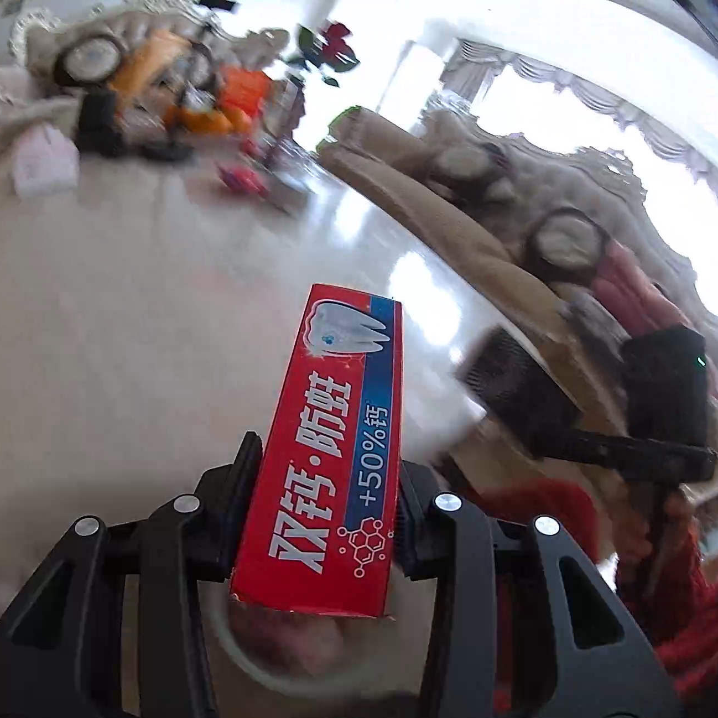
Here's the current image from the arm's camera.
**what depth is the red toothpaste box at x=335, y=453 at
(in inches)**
3.1 inches.

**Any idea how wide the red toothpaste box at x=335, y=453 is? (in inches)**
1.3 inches.

